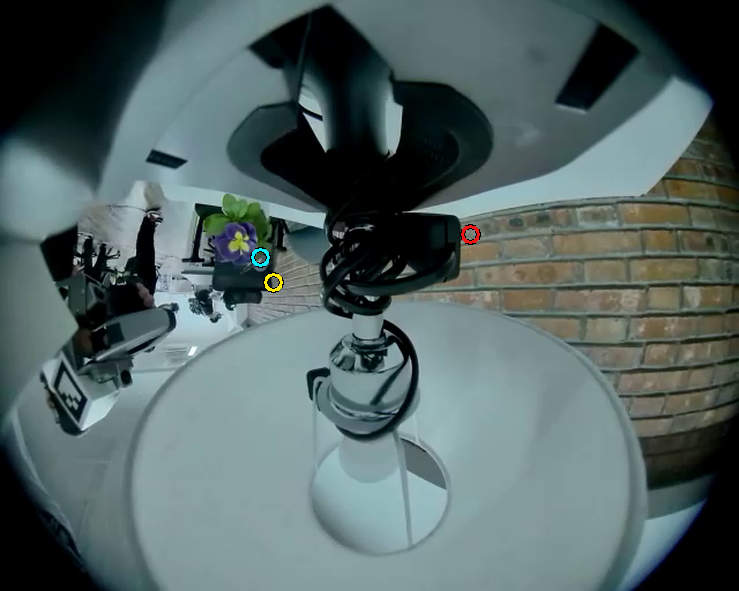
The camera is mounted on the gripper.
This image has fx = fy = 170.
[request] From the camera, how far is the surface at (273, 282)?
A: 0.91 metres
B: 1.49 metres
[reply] B
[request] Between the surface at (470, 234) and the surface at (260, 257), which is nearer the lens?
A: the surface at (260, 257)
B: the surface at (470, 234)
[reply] A
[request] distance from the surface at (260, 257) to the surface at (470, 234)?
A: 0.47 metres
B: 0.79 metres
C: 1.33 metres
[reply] A
